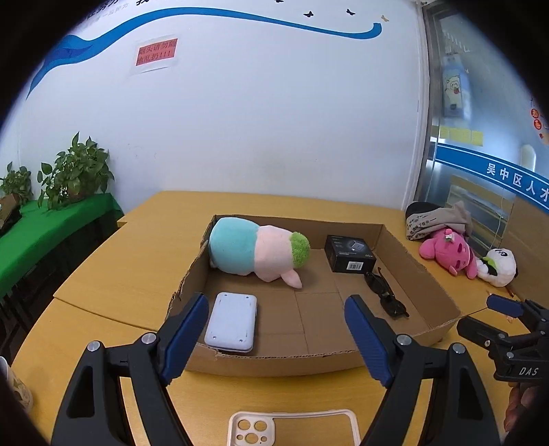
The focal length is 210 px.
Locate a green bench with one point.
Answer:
(51, 223)

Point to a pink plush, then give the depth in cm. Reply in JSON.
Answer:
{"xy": [450, 252], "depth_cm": 46.3}

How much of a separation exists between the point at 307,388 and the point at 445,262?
0.556m

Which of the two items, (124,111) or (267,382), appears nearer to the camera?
(267,382)

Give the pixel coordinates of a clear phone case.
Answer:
[295,427]

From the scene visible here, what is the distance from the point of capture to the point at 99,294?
295mm

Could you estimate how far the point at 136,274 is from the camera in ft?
1.204

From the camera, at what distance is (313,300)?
1.195ft

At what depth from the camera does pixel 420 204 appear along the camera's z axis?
80.8 centimetres

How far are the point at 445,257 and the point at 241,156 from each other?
0.884m

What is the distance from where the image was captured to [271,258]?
353 millimetres

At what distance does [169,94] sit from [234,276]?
2.931ft

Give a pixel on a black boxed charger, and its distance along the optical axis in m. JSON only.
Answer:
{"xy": [349, 254], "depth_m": 0.435}

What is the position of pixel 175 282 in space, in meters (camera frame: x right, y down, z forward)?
(-0.197, 0.088, 0.371)

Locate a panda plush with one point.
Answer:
[498,268]

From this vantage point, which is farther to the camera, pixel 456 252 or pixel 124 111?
pixel 124 111

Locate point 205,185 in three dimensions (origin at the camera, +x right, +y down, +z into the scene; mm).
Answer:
(-333, -246, 933)

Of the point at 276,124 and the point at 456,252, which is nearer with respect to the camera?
the point at 456,252

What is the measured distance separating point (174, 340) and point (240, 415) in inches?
7.53

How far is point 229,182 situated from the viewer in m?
0.938

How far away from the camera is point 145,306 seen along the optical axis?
0.990ft

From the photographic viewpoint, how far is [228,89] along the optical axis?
2.405ft

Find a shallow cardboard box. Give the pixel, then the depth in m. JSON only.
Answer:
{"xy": [275, 359], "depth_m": 0.179}
